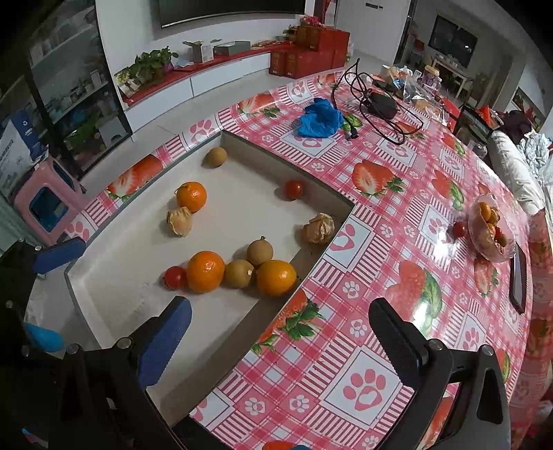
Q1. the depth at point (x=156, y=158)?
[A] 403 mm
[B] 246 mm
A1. B

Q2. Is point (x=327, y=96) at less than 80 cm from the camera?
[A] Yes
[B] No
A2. A

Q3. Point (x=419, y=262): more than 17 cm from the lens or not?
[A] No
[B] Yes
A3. B

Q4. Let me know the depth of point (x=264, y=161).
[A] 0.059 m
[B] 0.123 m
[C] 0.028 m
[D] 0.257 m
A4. D

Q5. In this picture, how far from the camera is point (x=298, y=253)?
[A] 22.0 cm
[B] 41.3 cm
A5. A

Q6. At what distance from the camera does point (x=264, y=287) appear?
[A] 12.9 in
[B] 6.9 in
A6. B

